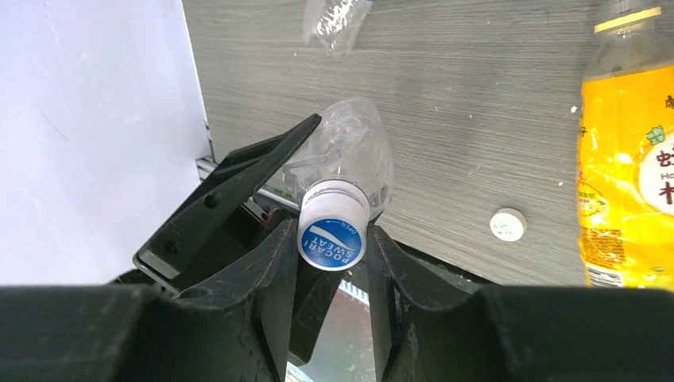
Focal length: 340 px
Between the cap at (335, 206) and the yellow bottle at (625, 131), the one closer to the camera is the cap.
